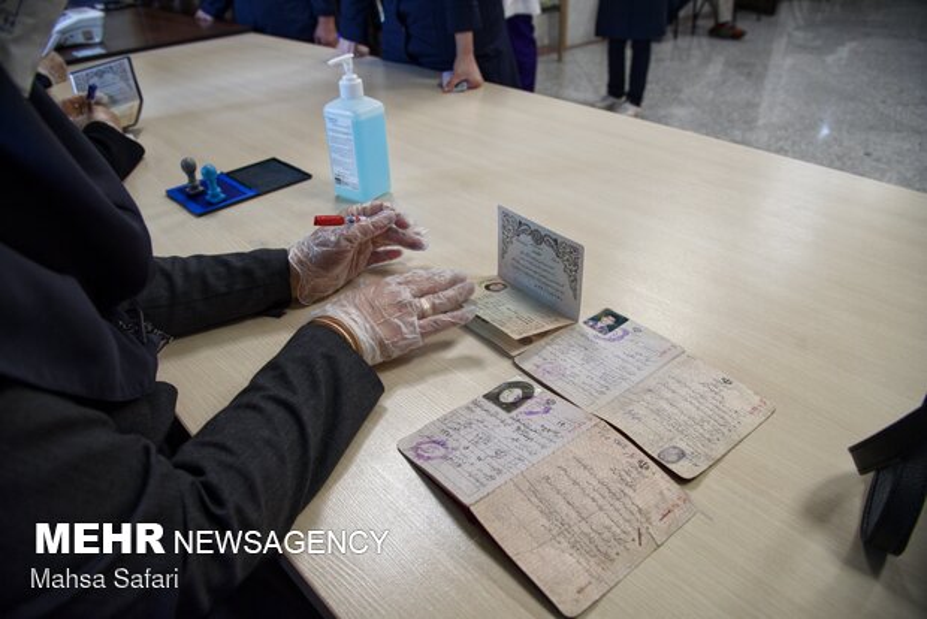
Which sits further from the lens, the open id booklet at pixel (649, 390) or the hand sanitizer bottle at pixel (356, 138)? The hand sanitizer bottle
Quick one: the transparent plastic glove at pixel (402, 311) nearer the lens than the document page at pixel (494, 438)? (yes/no) No
How far back from the lens is the folded identity booklet at pixel (528, 284)? Round it. Roughly 76 cm
